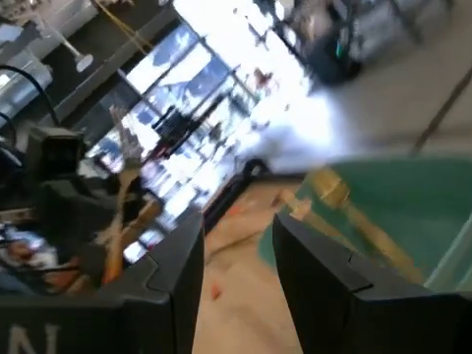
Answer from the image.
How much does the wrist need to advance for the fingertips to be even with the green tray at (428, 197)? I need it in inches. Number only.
6.6
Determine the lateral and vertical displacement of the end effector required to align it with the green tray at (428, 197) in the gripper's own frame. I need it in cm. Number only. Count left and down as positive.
[-18.1, 6.3]
